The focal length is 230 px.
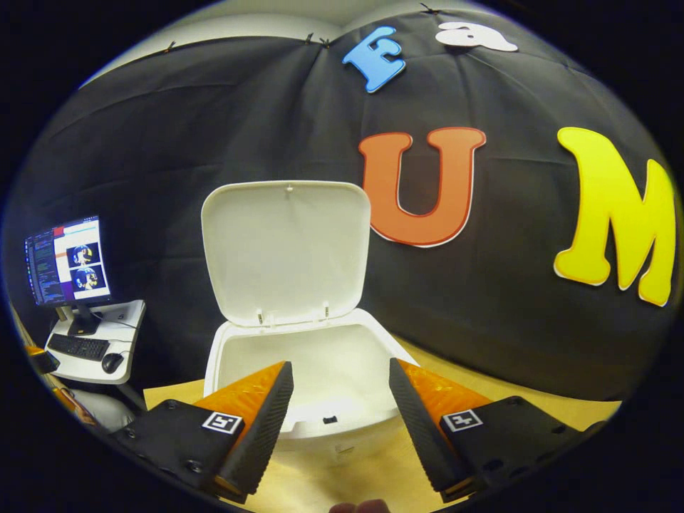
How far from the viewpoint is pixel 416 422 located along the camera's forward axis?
0.074 metres

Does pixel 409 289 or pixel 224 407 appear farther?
pixel 409 289

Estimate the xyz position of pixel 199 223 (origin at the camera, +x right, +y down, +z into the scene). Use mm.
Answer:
(-529, -144, 721)

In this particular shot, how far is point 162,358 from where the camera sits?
28.82 inches

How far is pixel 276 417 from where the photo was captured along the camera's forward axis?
8.4cm

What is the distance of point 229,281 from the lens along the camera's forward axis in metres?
0.246

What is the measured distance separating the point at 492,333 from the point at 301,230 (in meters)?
0.409

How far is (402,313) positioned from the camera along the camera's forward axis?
0.503 meters

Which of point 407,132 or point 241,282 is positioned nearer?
point 241,282

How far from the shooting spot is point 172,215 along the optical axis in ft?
2.354

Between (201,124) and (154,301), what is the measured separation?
2.769 feet

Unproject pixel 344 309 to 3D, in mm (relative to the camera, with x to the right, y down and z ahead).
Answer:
(4, 86, 317)

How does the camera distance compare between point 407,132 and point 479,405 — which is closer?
point 479,405

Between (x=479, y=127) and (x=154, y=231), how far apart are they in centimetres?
108.7

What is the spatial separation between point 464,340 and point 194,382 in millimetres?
687

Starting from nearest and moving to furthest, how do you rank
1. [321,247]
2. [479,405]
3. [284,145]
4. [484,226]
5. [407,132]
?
[479,405] → [321,247] → [484,226] → [407,132] → [284,145]

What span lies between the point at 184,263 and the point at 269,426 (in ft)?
3.097

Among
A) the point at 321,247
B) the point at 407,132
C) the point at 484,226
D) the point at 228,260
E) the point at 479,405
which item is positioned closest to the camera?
the point at 479,405

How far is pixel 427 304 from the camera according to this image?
447 millimetres

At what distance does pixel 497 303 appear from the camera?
337mm

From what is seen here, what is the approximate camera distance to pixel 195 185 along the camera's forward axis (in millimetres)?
683

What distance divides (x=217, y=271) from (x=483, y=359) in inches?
20.67

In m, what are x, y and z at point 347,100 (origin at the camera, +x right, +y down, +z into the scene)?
(0.016, -0.525, 0.525)
